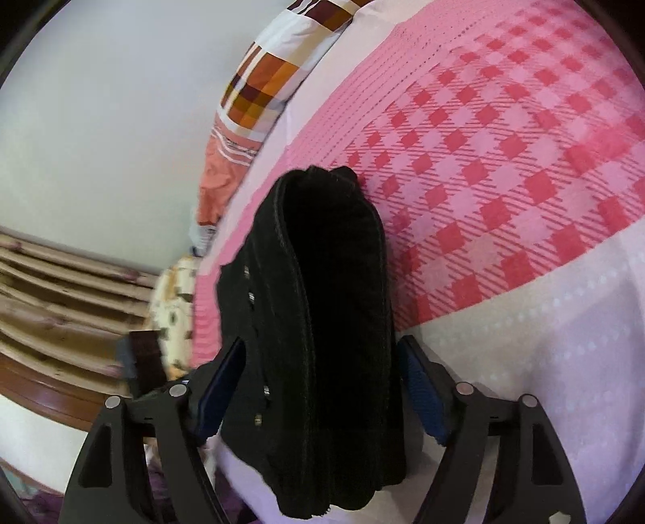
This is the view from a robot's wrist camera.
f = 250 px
What's the depth to the spot at <468, 299>? Answer in mm. Roughly is fine. Return JSON.
Answer:
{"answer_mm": 84}
Distance between the spot at <226, 372> and the spot at <327, 114> please
Answer in mm. Roughly is fine. Return JSON.
Answer:
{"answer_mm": 261}
The spot at <327, 114> vs the spot at <213, 425>: is the first one farther from the camera? Return JSON.
Answer:
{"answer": true}
Is the distance from the camera to the spot at <289, 81> smaller than the distance from the camera to the spot at <226, 372>? Return JSON.
Answer:
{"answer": false}
I need to know which is nearer the camera, the spot at <163, 283> or the spot at <511, 203>. Return JSON.
Answer:
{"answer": "spot at <511, 203>"}
what is distance between the spot at <213, 425> and the spot at <511, 203>
Answer in mm. Roughly is fine. Return JSON.
Answer:
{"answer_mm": 136}
